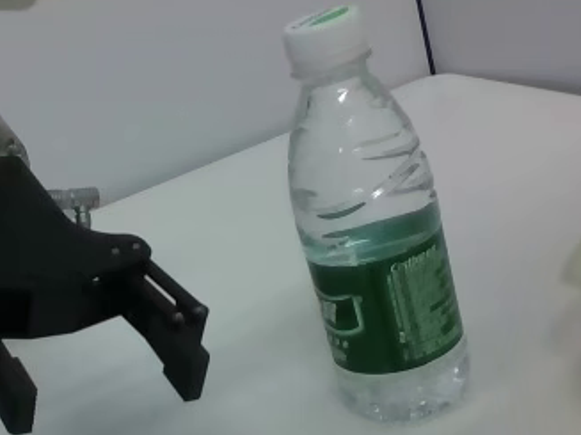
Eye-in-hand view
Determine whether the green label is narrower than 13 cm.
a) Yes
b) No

a

